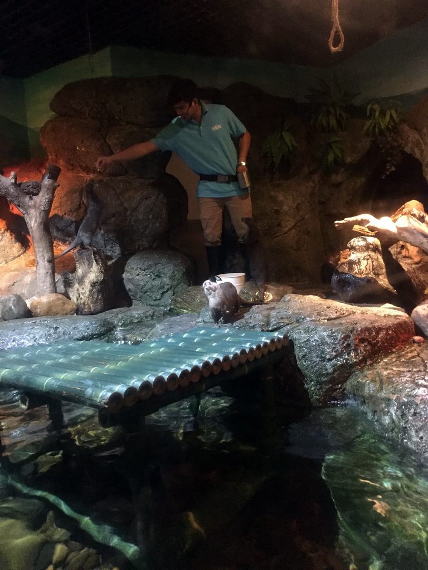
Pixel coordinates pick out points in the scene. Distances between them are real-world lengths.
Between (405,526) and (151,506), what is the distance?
152 cm

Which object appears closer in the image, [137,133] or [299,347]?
[299,347]

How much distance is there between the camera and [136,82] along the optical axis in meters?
7.75

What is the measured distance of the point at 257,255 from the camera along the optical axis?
6500 mm

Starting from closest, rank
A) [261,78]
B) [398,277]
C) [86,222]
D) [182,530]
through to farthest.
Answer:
[182,530] < [398,277] < [86,222] < [261,78]

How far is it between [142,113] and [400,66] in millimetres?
4637

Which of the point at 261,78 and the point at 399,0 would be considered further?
the point at 261,78

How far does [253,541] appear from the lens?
8.55 ft

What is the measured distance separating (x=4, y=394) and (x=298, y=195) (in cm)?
622

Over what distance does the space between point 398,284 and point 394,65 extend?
4.47 metres

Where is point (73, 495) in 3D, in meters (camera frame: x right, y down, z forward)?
(-1.00, 1.50, 3.20)

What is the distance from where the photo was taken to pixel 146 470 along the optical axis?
2873 mm

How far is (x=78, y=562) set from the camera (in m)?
2.53

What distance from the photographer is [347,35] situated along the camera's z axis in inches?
303

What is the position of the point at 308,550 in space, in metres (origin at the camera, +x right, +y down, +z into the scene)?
(0.53, 1.48, 2.51)

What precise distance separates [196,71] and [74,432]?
21.7 ft

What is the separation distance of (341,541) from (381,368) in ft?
6.01

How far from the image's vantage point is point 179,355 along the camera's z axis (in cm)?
354

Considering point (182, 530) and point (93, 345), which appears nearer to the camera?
point (182, 530)

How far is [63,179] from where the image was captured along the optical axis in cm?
830

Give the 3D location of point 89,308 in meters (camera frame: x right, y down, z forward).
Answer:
(-1.89, 0.35, 6.83)

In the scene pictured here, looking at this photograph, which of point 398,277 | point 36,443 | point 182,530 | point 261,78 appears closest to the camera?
point 182,530

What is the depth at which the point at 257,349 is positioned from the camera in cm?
378
